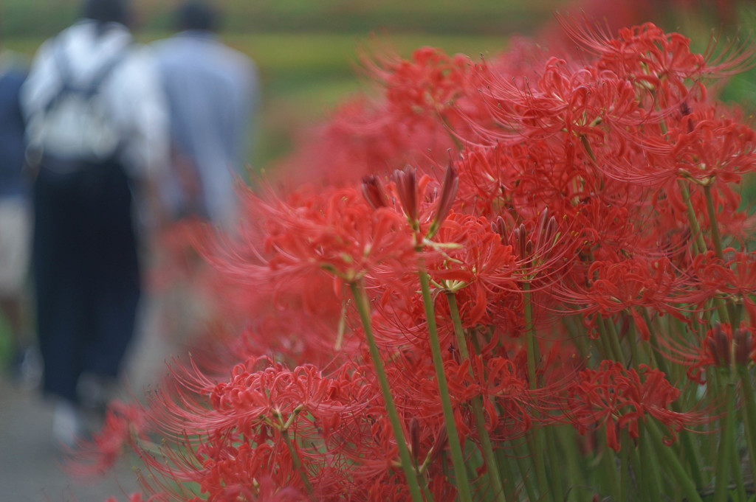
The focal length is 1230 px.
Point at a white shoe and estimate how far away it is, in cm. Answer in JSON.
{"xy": [67, 424], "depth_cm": 442.5}
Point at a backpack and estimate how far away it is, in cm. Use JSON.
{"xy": [75, 120], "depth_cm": 424.9}
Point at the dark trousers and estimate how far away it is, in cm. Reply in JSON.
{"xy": [83, 273], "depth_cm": 454.7}
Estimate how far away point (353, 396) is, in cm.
246.3
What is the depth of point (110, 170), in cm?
439.3
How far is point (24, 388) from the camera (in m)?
5.440
